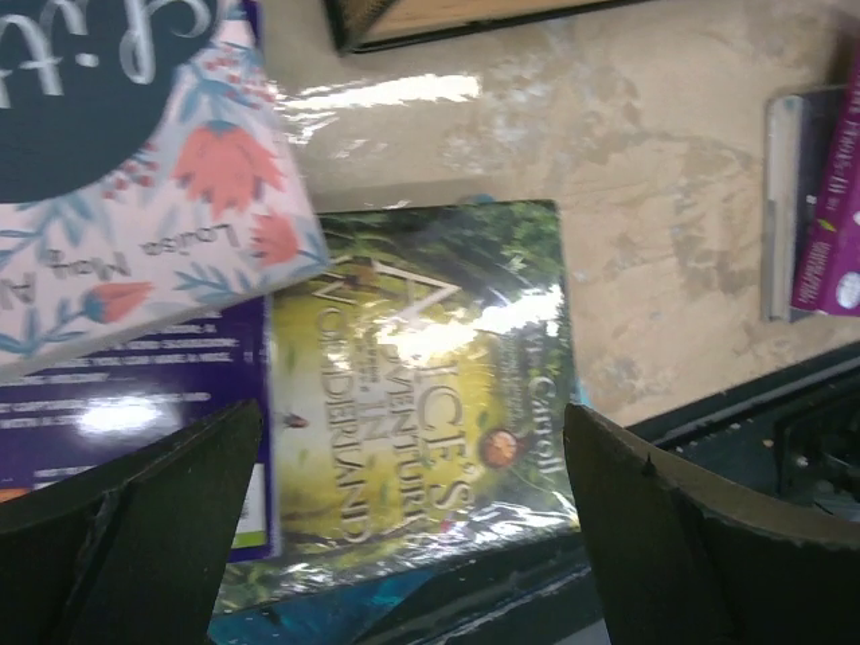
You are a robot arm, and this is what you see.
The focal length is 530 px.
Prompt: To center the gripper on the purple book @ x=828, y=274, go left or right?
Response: My answer: right.

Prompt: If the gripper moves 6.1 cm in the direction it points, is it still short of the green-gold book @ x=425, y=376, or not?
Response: No.

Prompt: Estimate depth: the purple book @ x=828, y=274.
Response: 32.9 cm.

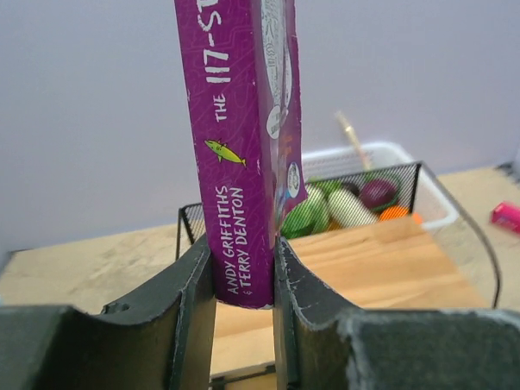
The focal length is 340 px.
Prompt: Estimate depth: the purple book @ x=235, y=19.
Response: 9.1 cm.

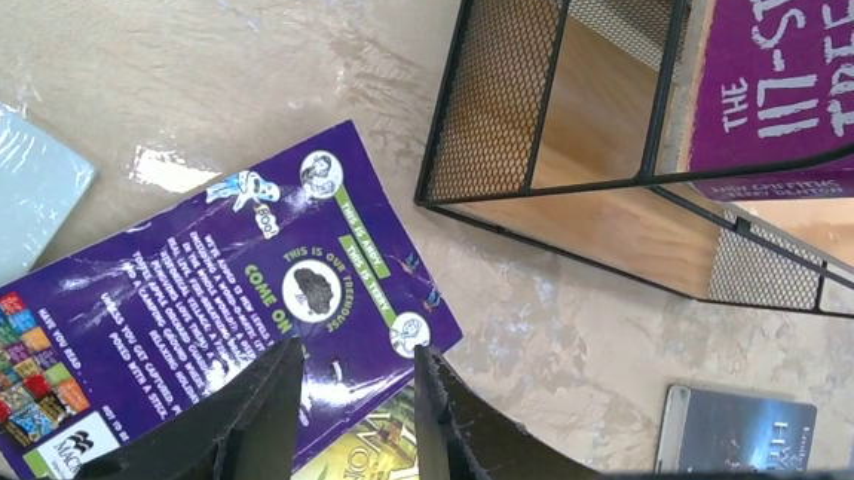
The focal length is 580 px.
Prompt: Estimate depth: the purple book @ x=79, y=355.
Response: 21.9 cm.

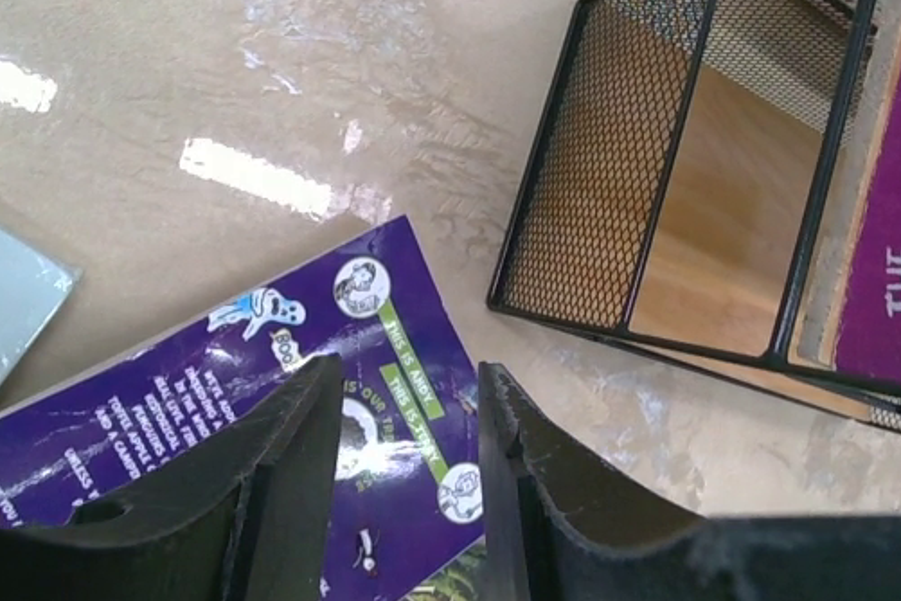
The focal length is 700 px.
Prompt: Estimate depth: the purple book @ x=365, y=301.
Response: 26.5 cm.

